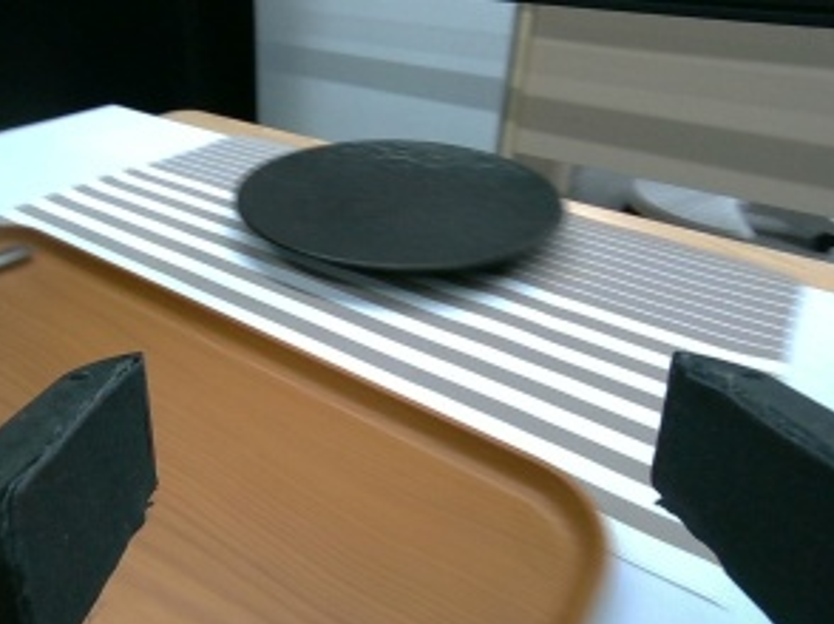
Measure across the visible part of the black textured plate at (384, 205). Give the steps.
Actual size ≈ 19.7 cm
Edges: (239, 207), (560, 207)
Apparent size = 560 - 239 = 321 px
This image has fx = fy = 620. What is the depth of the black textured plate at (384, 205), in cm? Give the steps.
Depth = focal length * actual size / apparent size = 620 * 19.7 / 321 = 38.0 cm
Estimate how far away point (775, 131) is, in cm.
116.7
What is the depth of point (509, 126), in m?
1.45
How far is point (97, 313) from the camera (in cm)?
30.8
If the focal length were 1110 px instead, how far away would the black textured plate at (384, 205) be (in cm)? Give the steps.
Depth = focal length * actual size / apparent size = 1110 * 19.7 / 321 = 68.1 cm
